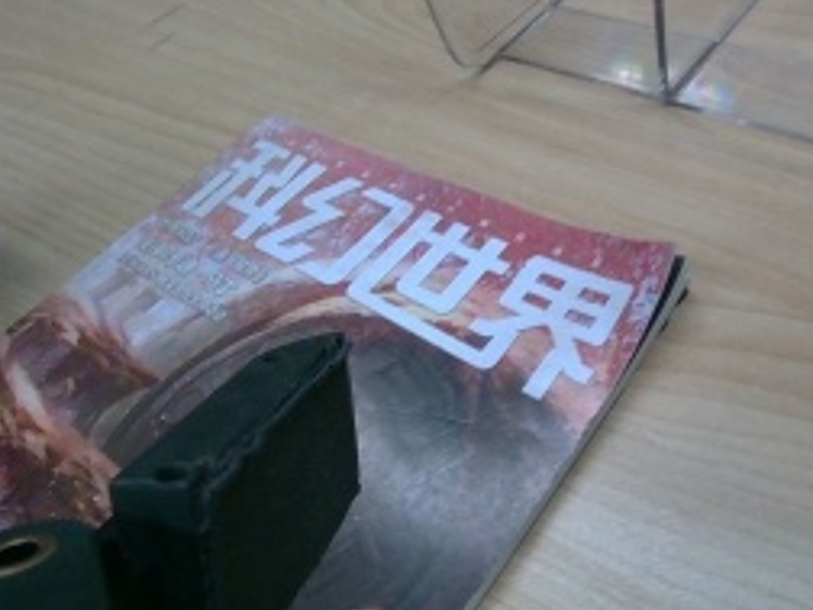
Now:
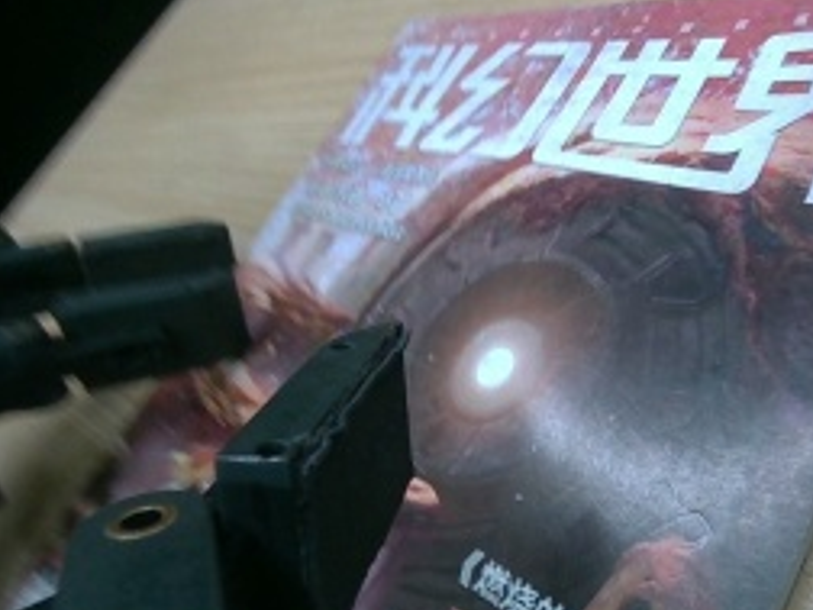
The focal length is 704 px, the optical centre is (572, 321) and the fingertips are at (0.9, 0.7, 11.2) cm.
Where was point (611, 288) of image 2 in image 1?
[379, 417]
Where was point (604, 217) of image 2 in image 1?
[388, 360]
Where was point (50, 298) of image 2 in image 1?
out of view
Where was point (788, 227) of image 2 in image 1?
[506, 405]
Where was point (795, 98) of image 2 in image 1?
[537, 310]
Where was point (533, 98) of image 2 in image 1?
[359, 237]
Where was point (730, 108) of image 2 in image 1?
[495, 301]
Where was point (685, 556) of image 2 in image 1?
out of view
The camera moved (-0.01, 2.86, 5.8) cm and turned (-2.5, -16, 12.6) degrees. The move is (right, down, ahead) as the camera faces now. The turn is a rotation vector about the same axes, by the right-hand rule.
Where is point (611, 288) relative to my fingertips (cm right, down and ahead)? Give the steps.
Match in image 1: (379, 417)
Lens distortion: small
Without the rotation = (379, 417) rotated by (2.5, 16, -12.6) degrees = (600, 400)
Shift in y = 400 − 288 = 112 px
Pixels from centre = 400 − 321 = 79 px
Depth = (focal length × move down − pixels from centre × move ahead) / shift = (704 × 2.86 − 79 × 5.8) / 112 = (2013.44 − 458.2) / 112 = 1555.24 / 112 = 13.9 cm
Right of the camera = (x − centre x) × depth / focal length = (611 − 572) × 13.9 / 704 = 0.8 cm
Down from the camera = (y − centre y) × depth / focal length = (288 − 321) × 13.9 / 704 = -0.7 cm
From the fingertips = (right, down, depth) − fingertips = (0.8, -0.7, 13.9) − (0.9, 0.7, 11.2) = (-0.1, -1.4, 2.7) cm
If I closed now, would that point be between the fingertips? no
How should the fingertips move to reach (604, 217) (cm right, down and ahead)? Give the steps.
Match in image 1: (388, 360)
Lens distortion: small
Without the rotation = (388, 360) rotated by (2.5, 16, -12.6) degrees = (596, 345)
Shift in y = 345 − 217 = 128 px
Pixels from centre = 345 − 321 = 24 px
Depth = (focal length × move down − pixels from centre × move ahead) / shift = (704 × 2.86 − 24 × 5.8) / 128 = (2013.44 − 139.2) / 128 = 1874.24 / 128 = 14.6 cm
Right of the camera = (x − centre x) × depth / focal length = (604 − 572) × 14.6 / 704 = 0.7 cm
Down from the camera = (y − centre y) × depth / focal length = (217 − 321) × 14.6 / 704 = -2.2 cm
From the fingertips = (right, down, depth) − fingertips = (0.7, -2.2, 14.6) − (0.9, 0.7, 11.2) = (-0.2, -2.9, 3.4) cm
If I closed now, would that point be between the fingertips? no
